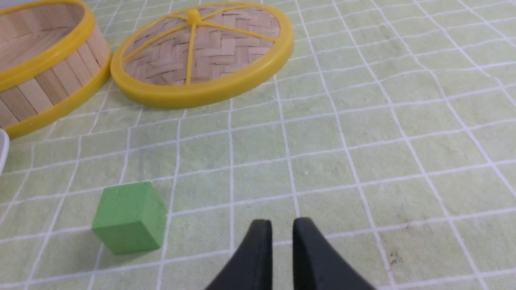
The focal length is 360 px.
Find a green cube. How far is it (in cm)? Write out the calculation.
Pixel: (127, 226)
Edges: (92, 224), (165, 213)
Apparent size = sqrt((165 - 92)^2 + (224 - 213)^2) = 74 px
Physical size: about 5.2 cm
Depth = focal length * physical size / apparent size = 360 * 5.2 / 74 = 25.3 cm
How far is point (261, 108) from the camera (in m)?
0.365
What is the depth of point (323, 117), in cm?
34.1
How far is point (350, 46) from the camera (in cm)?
42.4
